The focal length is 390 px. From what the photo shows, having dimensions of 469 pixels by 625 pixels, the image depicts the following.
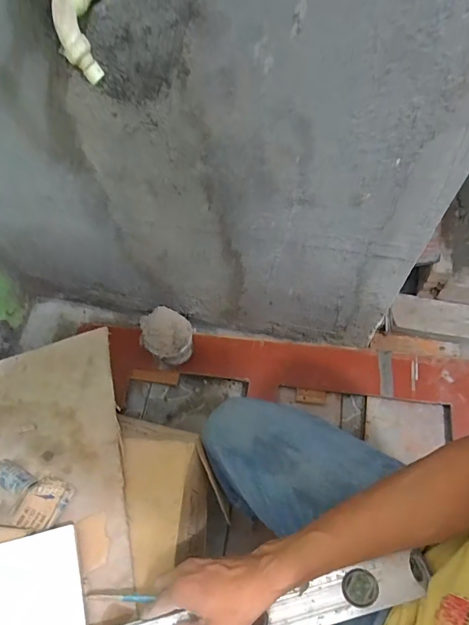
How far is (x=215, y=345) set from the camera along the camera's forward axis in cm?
80.5

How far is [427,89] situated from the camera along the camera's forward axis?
0.422 m

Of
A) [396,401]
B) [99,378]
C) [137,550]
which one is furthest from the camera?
[396,401]

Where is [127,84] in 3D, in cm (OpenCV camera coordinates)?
(-11.3, -22.5, 49.7)

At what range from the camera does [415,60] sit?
1.334ft

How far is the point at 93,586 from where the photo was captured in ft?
1.264

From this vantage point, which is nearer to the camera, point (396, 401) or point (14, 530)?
point (14, 530)

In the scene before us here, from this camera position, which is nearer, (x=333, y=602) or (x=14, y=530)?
(x=333, y=602)

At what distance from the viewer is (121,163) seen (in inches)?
22.58

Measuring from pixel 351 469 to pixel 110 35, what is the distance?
1.712 feet

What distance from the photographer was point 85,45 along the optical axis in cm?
40.8

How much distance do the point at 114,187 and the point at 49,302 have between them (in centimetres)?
39.6

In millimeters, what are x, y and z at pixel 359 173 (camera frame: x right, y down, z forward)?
(147, -143, 501)

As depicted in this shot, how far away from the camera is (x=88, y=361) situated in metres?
0.571

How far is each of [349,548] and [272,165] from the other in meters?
0.432

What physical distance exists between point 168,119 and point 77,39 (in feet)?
0.415

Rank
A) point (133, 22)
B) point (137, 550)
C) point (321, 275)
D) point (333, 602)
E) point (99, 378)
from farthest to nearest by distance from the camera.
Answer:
point (321, 275)
point (99, 378)
point (133, 22)
point (137, 550)
point (333, 602)

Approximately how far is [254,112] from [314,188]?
109mm

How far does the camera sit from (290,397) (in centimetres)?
76.1

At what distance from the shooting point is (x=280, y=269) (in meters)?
0.662

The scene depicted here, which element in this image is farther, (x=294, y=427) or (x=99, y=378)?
(x=99, y=378)

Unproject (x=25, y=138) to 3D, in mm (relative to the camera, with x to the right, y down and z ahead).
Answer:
(-269, -202, 582)

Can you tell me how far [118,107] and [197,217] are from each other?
0.158 meters
